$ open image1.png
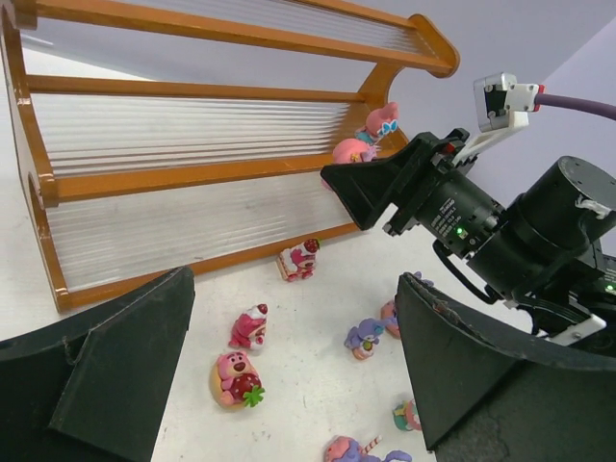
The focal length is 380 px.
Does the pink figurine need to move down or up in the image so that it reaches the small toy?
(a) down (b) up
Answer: (a)
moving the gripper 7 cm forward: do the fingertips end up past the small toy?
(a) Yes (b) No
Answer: (a)
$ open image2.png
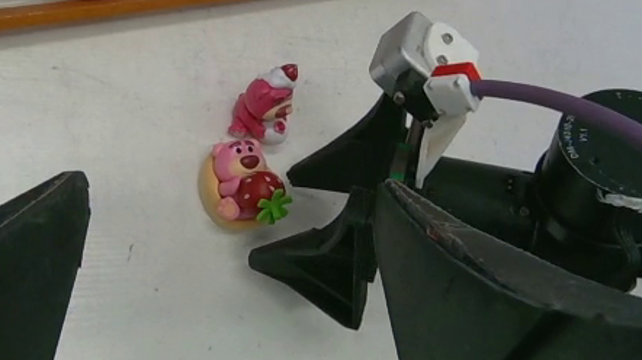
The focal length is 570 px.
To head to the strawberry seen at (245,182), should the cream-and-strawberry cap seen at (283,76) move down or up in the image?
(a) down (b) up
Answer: (a)
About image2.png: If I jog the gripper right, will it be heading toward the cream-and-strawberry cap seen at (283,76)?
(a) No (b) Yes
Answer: (b)
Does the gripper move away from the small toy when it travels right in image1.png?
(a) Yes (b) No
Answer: (a)
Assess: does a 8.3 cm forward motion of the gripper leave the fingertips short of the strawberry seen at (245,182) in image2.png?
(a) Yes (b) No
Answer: (a)
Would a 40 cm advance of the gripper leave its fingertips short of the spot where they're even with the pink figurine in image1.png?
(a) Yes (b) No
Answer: (b)
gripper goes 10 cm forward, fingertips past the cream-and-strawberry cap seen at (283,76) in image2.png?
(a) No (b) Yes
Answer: (a)
